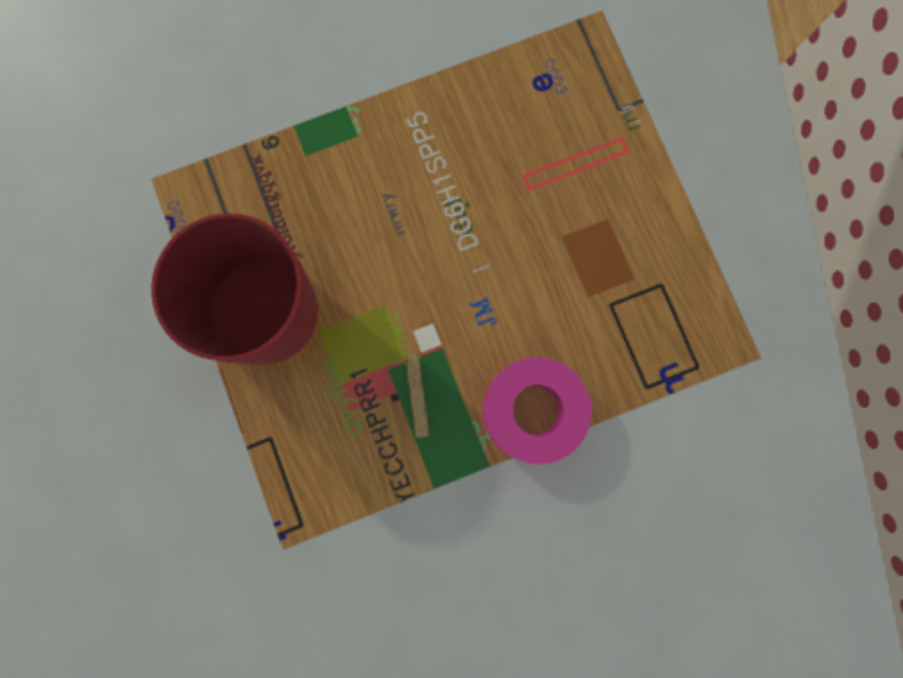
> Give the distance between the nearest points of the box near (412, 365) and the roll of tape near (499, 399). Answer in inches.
1.4
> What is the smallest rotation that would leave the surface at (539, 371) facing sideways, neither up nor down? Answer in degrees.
90
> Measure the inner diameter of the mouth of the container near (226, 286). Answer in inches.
3.0
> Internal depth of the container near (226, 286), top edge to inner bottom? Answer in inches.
3.0
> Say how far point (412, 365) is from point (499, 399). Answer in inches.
2.3
